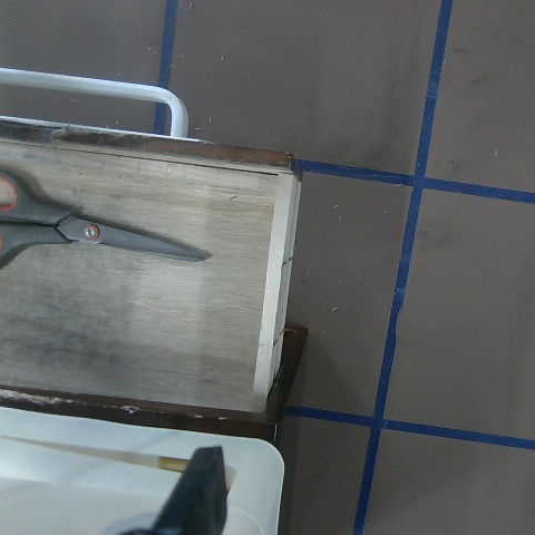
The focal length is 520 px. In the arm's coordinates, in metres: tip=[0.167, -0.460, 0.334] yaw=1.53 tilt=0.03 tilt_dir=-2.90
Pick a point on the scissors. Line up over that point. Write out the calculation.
Scissors: pixel (21, 223)
Going straight down, the gripper lands at: (359, 304)
Error right in the image ~ -0.238 m
Error up in the image ~ 0.081 m
Image right, in the arm's axes = (cos(yaw), sin(yaw)) = (cos(1.53), sin(1.53)) = (0.041, 0.999)
Image up, in the arm's axes = (-sin(yaw), cos(yaw)) = (-0.999, 0.041)
Move = error right * image right + error up * image up = -0.238 * (0.041, 0.999) + 0.081 * (-0.999, 0.041) = (-0.091, -0.234) m
Target = tip + move = (0.167, -0.460) + (-0.091, -0.234) = (0.076, -0.694) m
Length of the move = sqrt((-0.091)**2 + (-0.234)**2) = 0.251 m
Lined up before moving (within 0.02 m)? 0.251 >= 0.02, so no
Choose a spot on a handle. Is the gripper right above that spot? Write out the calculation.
Handle: pixel (27, 78)
Going straight down, the gripper lands at: (359, 304)
Error right in the image ~ -0.214 m
Error up in the image ~ 0.175 m
Image right, in the arm's axes = (cos(yaw), sin(yaw)) = (cos(1.53), sin(1.53)) = (0.041, 0.999)
Image up, in the arm's axes = (-sin(yaw), cos(yaw)) = (-0.999, 0.041)
Move = error right * image right + error up * image up = -0.214 * (0.041, 0.999) + 0.175 * (-0.999, 0.041) = (-0.184, -0.207) m
Target = tip + move = (0.167, -0.460) + (-0.184, -0.207) = (-0.017, -0.667) m
Length of the move = sqrt((-0.184)**2 + (-0.207)**2) = 0.277 m
Lined up (within 0.02 m)? 0.277 >= 0.02, so no
